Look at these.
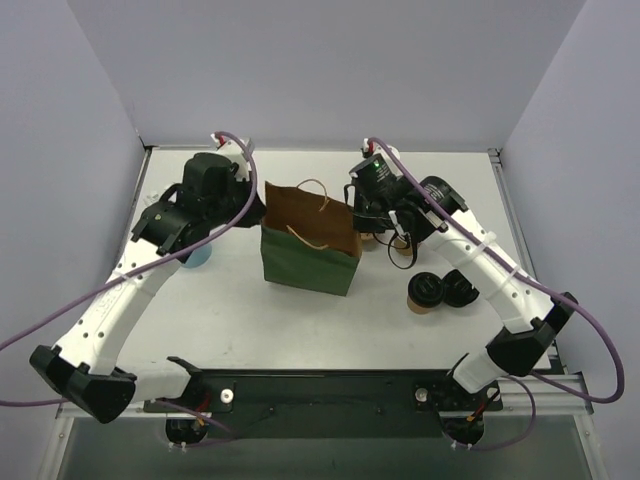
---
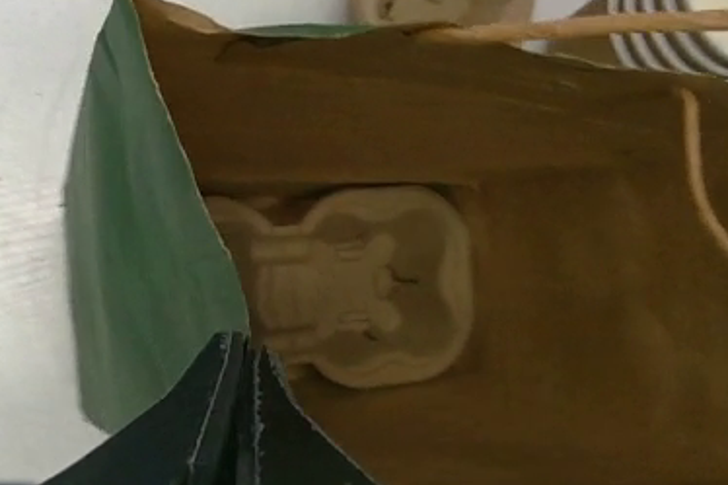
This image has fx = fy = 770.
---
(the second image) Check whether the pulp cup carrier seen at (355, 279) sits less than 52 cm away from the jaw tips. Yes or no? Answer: Yes
